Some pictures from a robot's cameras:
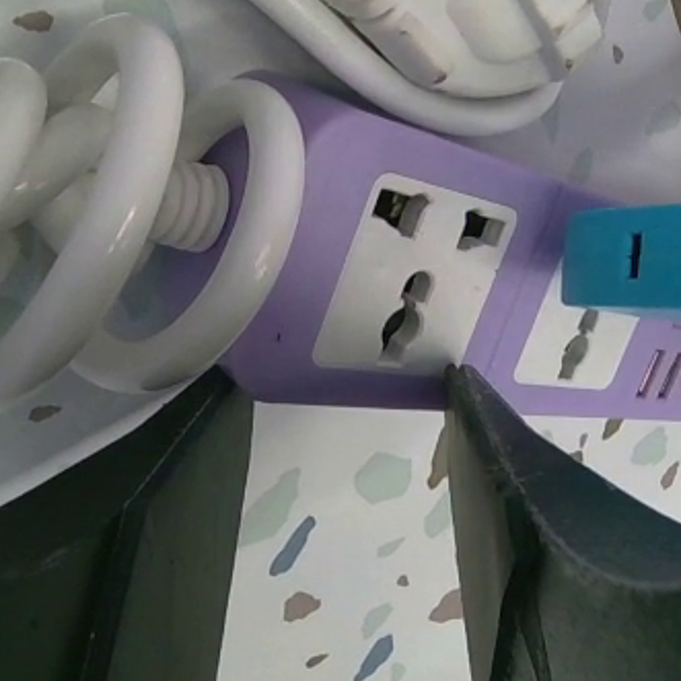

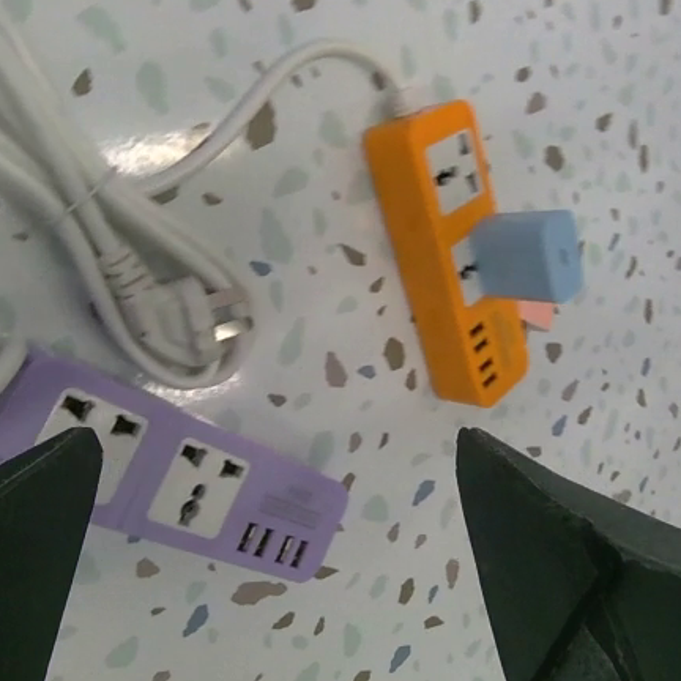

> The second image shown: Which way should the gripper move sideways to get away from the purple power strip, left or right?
right
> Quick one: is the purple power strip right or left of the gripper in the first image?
right
